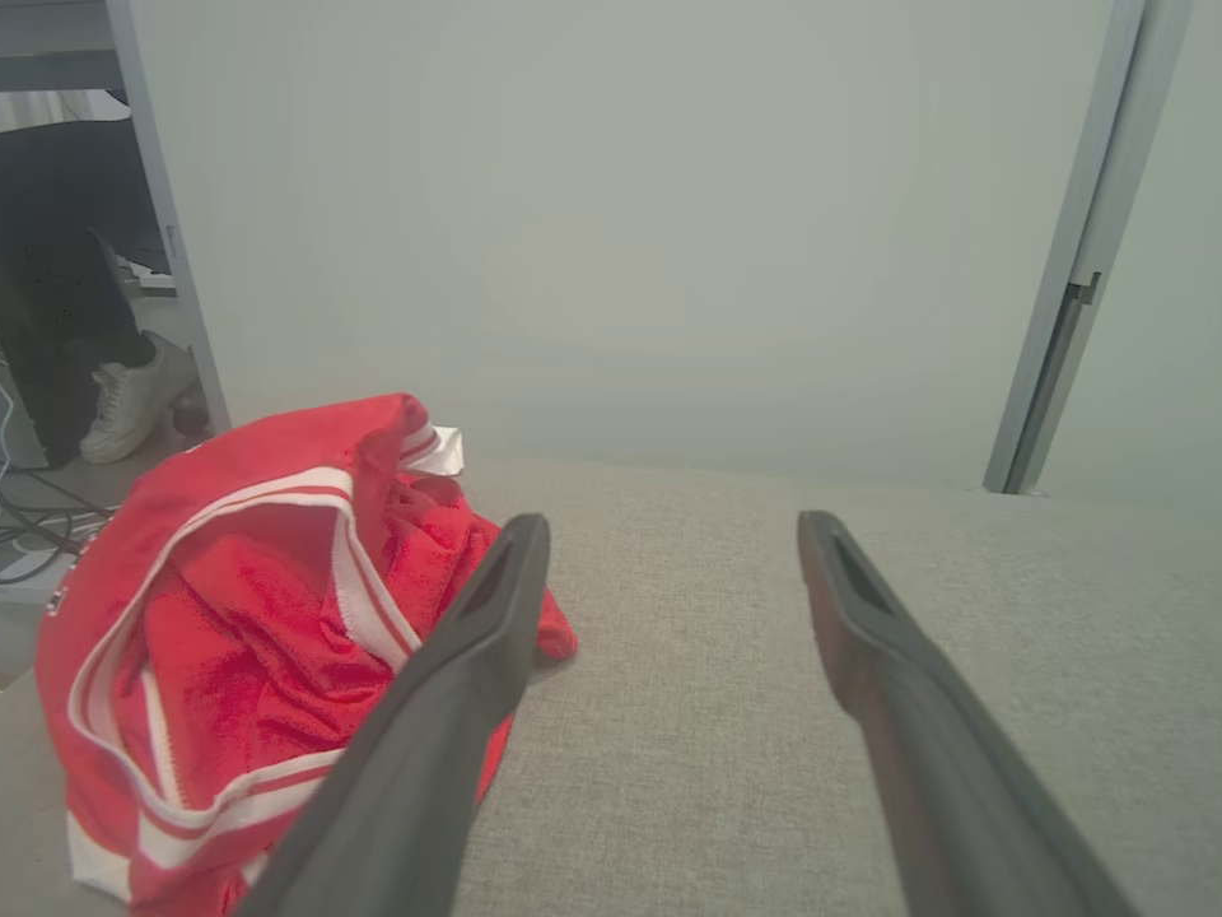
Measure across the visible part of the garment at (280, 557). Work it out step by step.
True span ≈ 18.3 cm
Opposite edges: (70, 852), (397, 395)
Apparent span = √((397 − 70)² + (852 − 395)²) = 562 px
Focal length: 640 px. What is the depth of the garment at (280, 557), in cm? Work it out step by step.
Distance = focal length × true span / apparent span = 640 × 18.3 / 562 = 20.8 cm
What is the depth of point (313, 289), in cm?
69.8
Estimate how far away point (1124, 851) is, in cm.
21.0
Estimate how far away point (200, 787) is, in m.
0.186
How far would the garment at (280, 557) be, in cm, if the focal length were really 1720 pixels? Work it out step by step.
Distance = focal length × true span / apparent span = 1720 × 18.3 / 562 = 56.0 cm
